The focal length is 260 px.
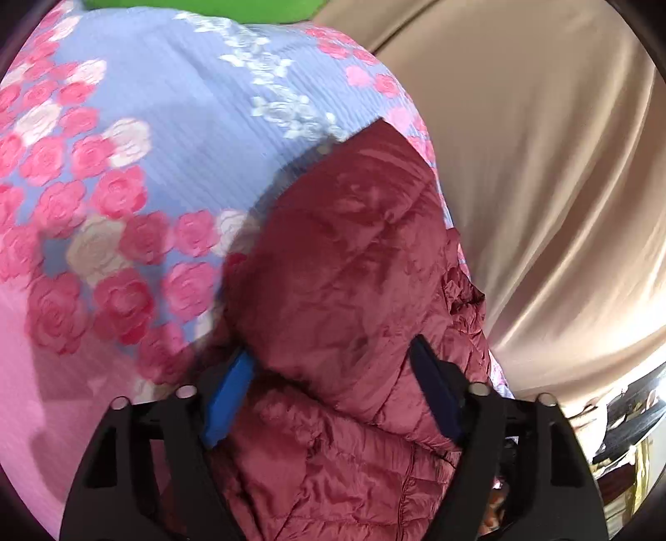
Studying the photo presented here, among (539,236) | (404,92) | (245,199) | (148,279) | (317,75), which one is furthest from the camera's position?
(539,236)

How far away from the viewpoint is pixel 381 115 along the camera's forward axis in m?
0.245

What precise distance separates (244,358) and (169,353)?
0.038 meters

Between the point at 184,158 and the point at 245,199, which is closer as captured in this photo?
the point at 184,158

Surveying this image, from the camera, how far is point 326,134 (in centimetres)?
21.2

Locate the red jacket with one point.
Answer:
(354, 271)

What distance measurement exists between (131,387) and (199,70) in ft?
0.704

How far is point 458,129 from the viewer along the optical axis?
27.6 cm

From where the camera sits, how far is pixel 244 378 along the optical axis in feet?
0.303

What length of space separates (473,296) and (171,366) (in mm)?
434

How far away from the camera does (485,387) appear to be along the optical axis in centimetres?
7.2

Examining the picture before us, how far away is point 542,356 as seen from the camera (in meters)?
0.454

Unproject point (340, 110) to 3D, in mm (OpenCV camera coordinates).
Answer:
(10, -159, 215)

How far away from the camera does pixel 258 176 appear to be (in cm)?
16.6

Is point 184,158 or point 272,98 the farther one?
point 272,98

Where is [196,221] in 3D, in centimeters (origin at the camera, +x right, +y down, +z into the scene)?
(-7.3, -2.8, 12.6)

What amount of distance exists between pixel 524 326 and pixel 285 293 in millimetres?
554

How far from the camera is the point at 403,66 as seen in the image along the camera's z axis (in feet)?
0.805
